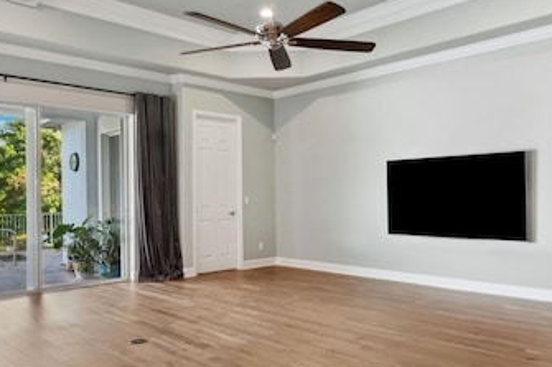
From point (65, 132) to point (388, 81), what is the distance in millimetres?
4380

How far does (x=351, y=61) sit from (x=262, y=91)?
78.8 inches

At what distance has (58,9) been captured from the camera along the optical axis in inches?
211

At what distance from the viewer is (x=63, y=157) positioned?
6330mm

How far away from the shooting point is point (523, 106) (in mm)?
5297

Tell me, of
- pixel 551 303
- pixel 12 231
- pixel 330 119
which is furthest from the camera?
pixel 330 119

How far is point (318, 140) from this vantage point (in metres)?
7.47

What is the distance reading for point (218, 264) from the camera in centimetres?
747

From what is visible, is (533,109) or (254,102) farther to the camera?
(254,102)

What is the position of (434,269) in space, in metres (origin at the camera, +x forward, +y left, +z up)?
(6.03, -2.01, -1.10)

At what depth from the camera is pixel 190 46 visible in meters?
6.62

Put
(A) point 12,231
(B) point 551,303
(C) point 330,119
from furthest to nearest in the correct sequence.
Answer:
(C) point 330,119
(A) point 12,231
(B) point 551,303

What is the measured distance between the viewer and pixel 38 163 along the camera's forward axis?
19.6 feet

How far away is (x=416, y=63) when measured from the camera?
6195mm

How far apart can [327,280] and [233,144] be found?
266 centimetres

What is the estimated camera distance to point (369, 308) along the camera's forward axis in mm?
4920

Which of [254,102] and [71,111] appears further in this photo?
[254,102]

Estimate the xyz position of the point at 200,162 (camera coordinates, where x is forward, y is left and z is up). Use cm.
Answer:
(729, 114, 32)

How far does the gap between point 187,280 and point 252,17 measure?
3625mm

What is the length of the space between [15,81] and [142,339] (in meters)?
3.59

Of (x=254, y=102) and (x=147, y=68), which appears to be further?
(x=254, y=102)

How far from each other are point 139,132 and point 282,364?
4303mm

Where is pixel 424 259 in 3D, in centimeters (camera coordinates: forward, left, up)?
(614, -192, -99)
